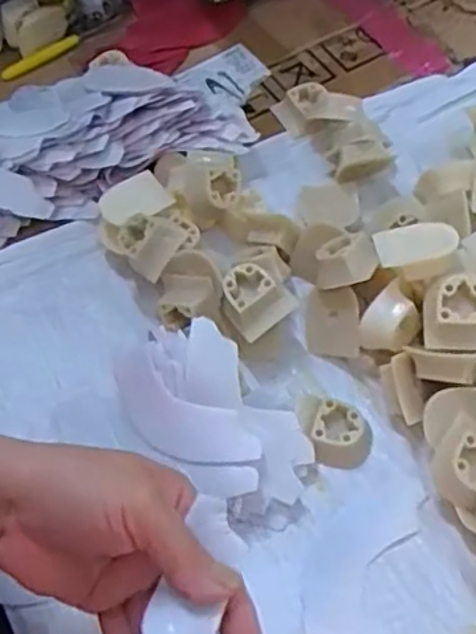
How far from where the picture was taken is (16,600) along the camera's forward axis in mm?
428

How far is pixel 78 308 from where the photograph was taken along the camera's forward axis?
0.532m

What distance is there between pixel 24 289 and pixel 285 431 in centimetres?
21.5

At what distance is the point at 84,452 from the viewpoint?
0.342 meters

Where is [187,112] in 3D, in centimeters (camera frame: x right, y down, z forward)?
(-3.8, -15.4, 55.3)

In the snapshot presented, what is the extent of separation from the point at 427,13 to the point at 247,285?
377mm

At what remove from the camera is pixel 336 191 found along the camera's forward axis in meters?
0.583

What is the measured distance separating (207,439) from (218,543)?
105 mm

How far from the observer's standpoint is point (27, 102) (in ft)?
1.915

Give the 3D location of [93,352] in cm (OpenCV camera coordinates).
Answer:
(-9.8, 2.3, 50.3)

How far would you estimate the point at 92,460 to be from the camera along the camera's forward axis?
33.9cm

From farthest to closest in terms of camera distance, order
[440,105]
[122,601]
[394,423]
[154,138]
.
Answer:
[440,105] → [154,138] → [394,423] → [122,601]

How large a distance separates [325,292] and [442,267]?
7.8 cm

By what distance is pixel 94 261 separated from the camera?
1.806 feet

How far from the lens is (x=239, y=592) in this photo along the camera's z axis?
13.19 inches

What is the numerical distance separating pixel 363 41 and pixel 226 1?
13.3cm

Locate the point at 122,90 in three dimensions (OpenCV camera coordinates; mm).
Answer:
(-87, -171, 553)

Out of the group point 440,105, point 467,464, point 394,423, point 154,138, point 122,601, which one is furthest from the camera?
point 440,105

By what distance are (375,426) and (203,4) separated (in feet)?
1.431

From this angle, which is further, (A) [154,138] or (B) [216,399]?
(A) [154,138]

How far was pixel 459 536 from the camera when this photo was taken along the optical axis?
453mm

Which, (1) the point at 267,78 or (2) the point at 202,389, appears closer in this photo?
(2) the point at 202,389

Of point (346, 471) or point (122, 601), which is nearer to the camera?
point (122, 601)
